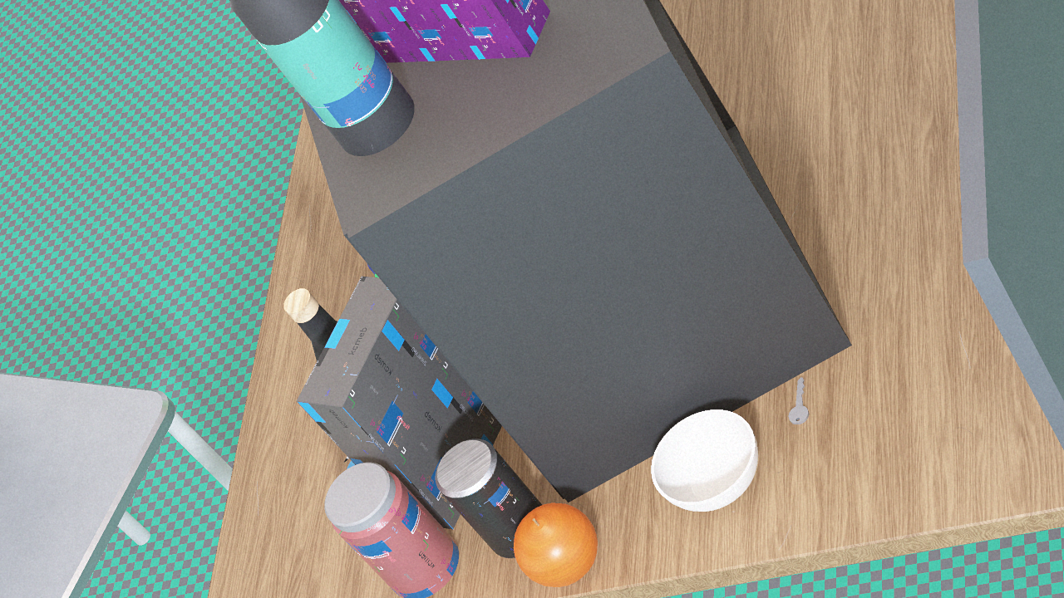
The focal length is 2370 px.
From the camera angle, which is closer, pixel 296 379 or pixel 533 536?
pixel 533 536

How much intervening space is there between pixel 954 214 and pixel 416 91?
570 mm

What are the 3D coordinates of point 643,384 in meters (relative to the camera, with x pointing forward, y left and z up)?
(2.250, -0.106, -0.081)

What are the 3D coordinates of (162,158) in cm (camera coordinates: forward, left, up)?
(456.6, 71.1, 27.1)

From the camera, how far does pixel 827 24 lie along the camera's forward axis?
8.440 feet

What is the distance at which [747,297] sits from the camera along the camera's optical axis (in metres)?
2.210

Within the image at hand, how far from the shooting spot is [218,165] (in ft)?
14.672

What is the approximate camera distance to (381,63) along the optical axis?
81.16 inches

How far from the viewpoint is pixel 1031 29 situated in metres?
2.147

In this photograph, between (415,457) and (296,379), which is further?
(296,379)

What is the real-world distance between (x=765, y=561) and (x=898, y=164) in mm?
463

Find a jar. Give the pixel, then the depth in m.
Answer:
[391,531], 2.262 m

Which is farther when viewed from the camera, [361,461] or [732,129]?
[732,129]

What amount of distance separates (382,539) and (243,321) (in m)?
1.952

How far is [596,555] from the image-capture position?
2260mm

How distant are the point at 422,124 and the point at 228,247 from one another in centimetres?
227.8

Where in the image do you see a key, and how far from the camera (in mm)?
(799, 408), 2269 mm

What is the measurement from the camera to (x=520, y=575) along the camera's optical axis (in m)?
2.307

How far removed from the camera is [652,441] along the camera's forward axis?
2307 millimetres
